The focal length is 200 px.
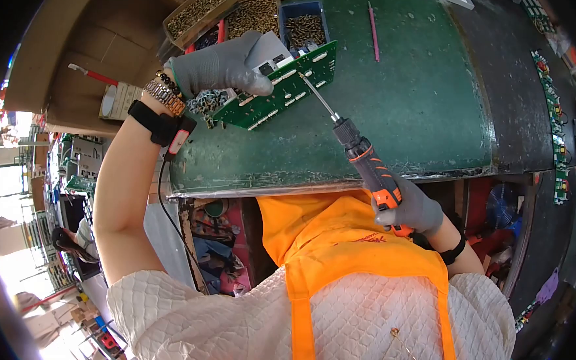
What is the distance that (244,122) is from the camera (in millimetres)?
323

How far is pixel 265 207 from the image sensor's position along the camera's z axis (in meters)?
0.543

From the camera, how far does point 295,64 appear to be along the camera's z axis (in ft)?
0.747

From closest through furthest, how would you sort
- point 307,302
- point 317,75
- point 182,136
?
point 307,302 → point 182,136 → point 317,75

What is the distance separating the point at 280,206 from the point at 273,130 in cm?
22.0

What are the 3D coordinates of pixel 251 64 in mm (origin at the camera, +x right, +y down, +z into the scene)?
(-53, -163, 248)

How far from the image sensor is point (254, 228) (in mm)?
893

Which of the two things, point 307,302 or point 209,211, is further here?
point 209,211

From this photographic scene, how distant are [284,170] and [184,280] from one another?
1.429 feet

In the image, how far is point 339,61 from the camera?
0.352 metres

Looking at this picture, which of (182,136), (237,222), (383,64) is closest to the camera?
(182,136)

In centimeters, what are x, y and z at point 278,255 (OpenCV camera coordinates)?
(-2.7, 20.6, 52.5)

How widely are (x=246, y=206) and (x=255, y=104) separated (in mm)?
633

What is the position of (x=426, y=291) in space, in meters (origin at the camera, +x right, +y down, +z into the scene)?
(0.169, 0.139, 0.175)

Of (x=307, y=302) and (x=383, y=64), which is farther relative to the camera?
(x=383, y=64)

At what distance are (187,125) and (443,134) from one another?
0.465 metres

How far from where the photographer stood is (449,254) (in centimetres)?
25.7

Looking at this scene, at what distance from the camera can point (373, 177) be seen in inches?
10.68

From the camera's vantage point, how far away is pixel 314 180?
0.380 metres

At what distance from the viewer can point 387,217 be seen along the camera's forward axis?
0.861 ft

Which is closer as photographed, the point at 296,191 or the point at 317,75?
the point at 317,75

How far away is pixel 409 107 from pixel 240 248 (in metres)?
0.845

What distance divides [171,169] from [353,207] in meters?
0.468
